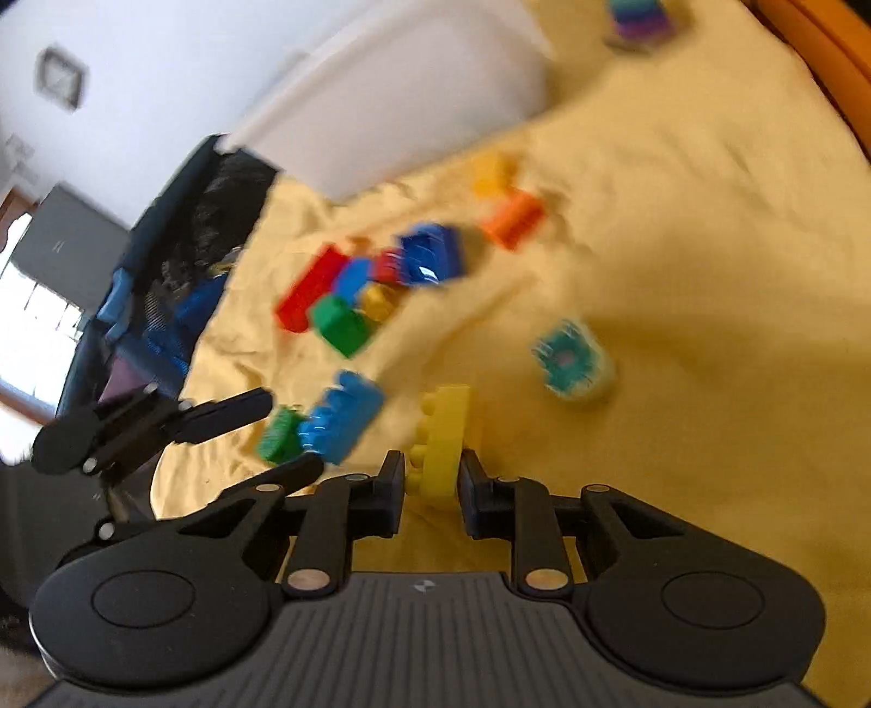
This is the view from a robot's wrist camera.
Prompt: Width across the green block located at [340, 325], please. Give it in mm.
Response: 24 mm.

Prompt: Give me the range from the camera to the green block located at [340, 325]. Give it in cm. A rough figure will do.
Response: 23 cm.

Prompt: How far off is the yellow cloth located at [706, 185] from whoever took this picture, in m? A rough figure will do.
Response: 0.14 m.

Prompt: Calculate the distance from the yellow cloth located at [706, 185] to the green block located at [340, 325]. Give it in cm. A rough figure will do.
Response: 21 cm.

